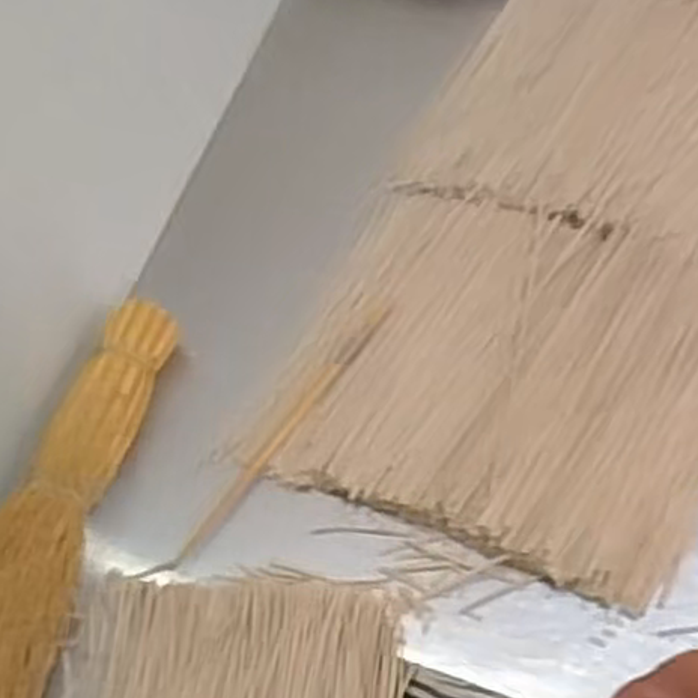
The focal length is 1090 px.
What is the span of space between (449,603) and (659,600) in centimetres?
12.6

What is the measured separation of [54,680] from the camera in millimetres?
653

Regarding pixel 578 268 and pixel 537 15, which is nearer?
pixel 578 268

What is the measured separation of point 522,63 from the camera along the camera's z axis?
873 mm

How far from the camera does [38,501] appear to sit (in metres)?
0.66

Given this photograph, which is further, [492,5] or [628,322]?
[492,5]

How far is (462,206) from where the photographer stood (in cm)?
80.0

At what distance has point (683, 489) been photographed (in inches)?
26.84

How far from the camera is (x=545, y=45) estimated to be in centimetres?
87.7

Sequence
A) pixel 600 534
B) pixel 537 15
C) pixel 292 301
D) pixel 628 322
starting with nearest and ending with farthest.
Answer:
pixel 600 534 → pixel 628 322 → pixel 292 301 → pixel 537 15

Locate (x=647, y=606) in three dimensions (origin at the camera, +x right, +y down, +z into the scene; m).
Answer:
(0.179, 0.155, 0.648)

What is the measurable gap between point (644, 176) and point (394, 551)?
0.33 metres

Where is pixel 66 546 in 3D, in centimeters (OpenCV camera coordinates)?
(-17.3, 12.1, 65.7)

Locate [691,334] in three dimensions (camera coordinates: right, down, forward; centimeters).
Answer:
(22.9, -0.9, 73.3)

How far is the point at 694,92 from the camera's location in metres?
0.83

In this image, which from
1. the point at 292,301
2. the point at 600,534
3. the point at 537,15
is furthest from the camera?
the point at 537,15

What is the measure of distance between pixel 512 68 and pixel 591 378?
29.0cm

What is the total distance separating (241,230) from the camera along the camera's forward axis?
32.28 inches

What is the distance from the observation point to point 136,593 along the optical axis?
66.7cm

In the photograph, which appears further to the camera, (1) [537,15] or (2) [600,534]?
(1) [537,15]

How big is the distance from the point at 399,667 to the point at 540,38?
51.9 centimetres

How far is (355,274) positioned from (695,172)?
9.99 inches

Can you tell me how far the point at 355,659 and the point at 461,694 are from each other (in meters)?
0.06
